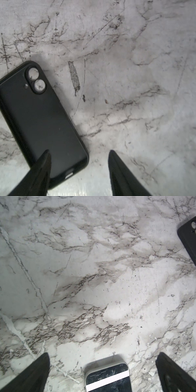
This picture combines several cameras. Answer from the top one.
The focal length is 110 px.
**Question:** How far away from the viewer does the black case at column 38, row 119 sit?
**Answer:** I'd estimate 14.1 cm.

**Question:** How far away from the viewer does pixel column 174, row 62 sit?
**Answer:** I'd estimate 16.8 cm.

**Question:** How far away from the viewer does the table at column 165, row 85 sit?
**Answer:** I'd estimate 16.5 cm.

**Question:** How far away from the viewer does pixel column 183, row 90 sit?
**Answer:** I'd estimate 16.8 cm.

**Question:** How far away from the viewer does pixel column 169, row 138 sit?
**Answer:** I'd estimate 16.4 cm.

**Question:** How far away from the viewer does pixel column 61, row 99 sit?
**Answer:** I'd estimate 14.7 cm.

